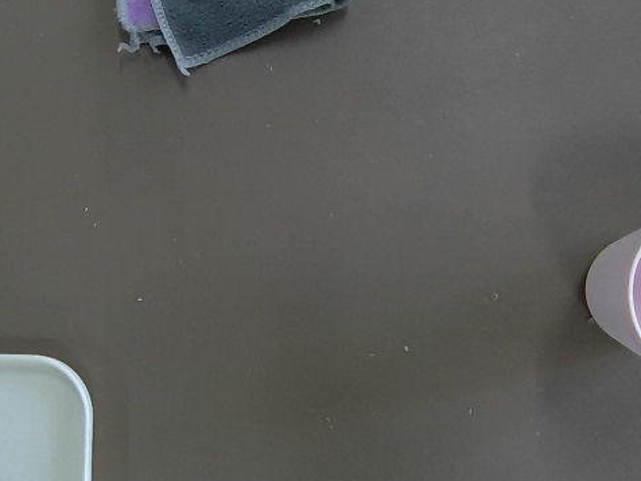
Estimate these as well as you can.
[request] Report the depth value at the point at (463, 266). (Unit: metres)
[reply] Approximately 0.338 m
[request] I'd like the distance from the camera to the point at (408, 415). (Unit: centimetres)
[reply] Approximately 33.6 cm
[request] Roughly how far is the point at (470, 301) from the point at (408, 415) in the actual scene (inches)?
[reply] Approximately 2.7 in
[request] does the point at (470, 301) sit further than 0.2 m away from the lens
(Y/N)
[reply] Y
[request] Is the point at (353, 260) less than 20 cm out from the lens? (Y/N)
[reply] N
